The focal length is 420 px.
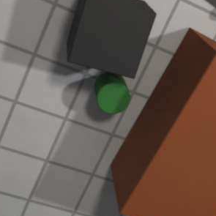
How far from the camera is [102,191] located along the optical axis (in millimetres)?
418

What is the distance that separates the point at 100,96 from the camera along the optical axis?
344 mm

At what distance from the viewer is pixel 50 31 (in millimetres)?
347

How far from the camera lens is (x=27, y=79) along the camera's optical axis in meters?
0.363

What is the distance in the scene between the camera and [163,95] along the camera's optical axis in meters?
0.350

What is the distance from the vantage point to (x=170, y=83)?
346mm

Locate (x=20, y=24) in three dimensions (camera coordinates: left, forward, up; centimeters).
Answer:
(7.0, 34.3, 6.7)

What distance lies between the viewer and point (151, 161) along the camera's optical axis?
12.75 inches

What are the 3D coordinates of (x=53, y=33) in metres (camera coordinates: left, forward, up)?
(0.045, 0.348, 0.061)

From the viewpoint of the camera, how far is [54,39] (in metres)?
0.350

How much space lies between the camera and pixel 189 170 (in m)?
0.331

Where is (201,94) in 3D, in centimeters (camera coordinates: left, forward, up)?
(-6.8, 30.4, 0.9)
